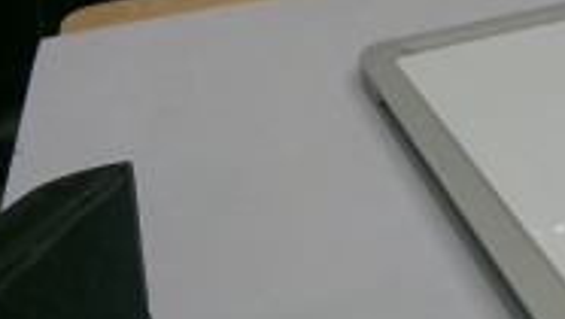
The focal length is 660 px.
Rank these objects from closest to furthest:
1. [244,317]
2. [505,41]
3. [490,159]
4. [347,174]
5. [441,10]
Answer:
[244,317] → [490,159] → [347,174] → [505,41] → [441,10]

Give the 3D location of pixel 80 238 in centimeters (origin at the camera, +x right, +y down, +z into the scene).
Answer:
(-2.3, 0.9, 8.0)

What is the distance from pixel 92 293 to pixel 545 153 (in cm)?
21.2

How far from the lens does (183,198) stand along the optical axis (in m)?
0.282

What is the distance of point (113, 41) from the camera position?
0.420m

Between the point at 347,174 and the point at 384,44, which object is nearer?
the point at 347,174

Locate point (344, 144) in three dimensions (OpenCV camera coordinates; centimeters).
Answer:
(2.9, -0.7, 29.5)

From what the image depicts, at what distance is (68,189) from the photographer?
8.7 centimetres

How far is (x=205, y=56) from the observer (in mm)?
385

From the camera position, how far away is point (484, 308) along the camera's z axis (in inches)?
8.18

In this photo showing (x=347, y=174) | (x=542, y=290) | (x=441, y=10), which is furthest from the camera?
(x=441, y=10)

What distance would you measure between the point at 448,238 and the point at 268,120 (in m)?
0.117

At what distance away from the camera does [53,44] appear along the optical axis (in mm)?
427

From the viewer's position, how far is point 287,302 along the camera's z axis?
226 millimetres

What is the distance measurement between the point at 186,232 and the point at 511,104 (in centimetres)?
14.8

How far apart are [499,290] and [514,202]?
0.038m

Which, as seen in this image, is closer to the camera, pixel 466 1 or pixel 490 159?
pixel 490 159

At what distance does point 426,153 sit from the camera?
26.0 cm

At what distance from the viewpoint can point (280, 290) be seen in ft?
0.760

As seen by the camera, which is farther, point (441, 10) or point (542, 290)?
point (441, 10)

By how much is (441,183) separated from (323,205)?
4.8 cm

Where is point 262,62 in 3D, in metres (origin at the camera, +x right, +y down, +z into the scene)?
(-0.009, -0.053, 0.368)

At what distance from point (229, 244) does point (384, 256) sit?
0.195 ft
